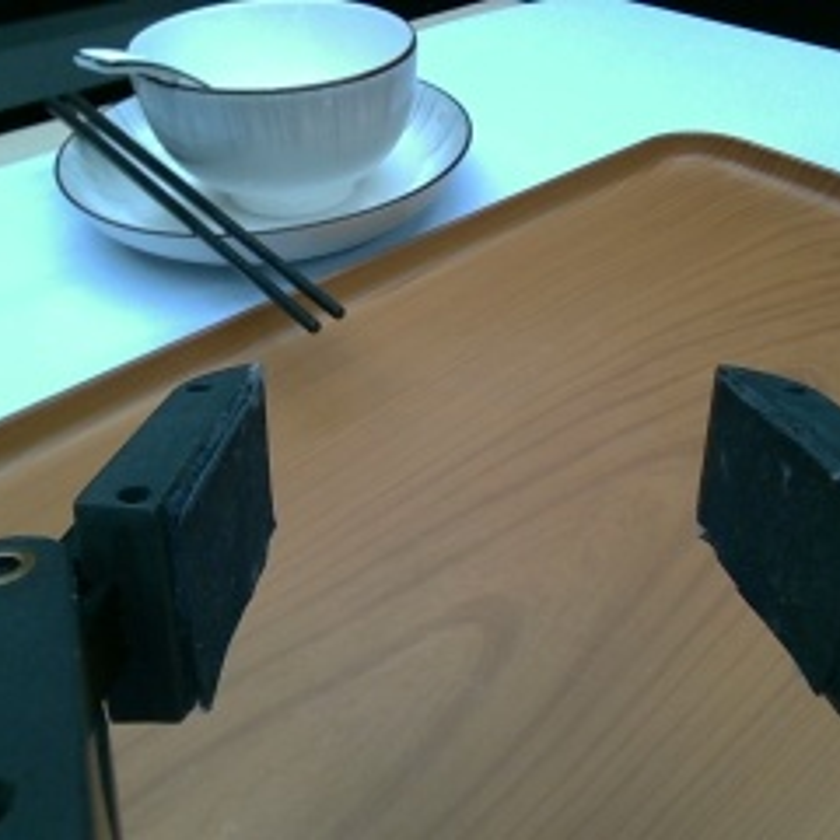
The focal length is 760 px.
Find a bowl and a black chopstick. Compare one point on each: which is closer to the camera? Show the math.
Bowl: pixel (288, 131), depth ~ 27.2 cm
Black chopstick: pixel (124, 159), depth ~ 30.4 cm
Depths: 27.2 < 30.4
Closer to the camera: bowl
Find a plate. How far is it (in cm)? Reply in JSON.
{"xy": [442, 127], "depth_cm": 34.9}
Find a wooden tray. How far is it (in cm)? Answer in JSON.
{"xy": [509, 673], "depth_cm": 16.9}
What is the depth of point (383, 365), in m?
0.251
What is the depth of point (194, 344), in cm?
25.0
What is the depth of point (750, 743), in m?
0.158
